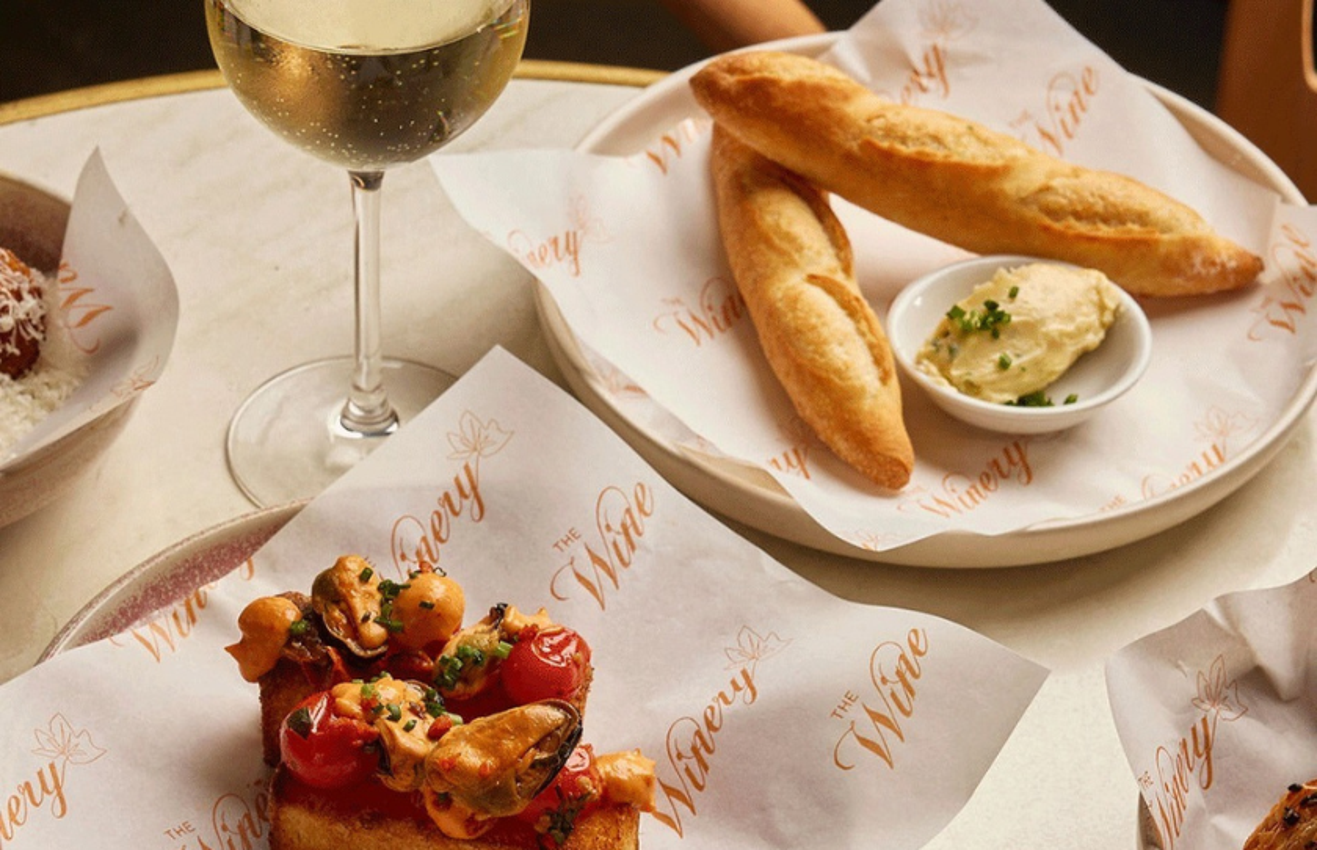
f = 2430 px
The camera sees the cherry tomato half at (326, 745) at a depth of 611mm.
The distance of the cherry tomato half at (326, 745) from the scored bread crust at (963, 177) is about 345mm.
The whipped butter appears at a camera distance of 802mm.
Comparing the mussel at (502, 758) with the scored bread crust at (963, 177), the object at greater depth is the scored bread crust.
Taking depth into account, the mussel at (502, 758) and point (966, 278) are 314mm apart.
The depth at point (1139, 389) is 812mm.
From the ceramic bowl at (1076, 381) to the whipped butter at (1021, 331) it is 29mm.
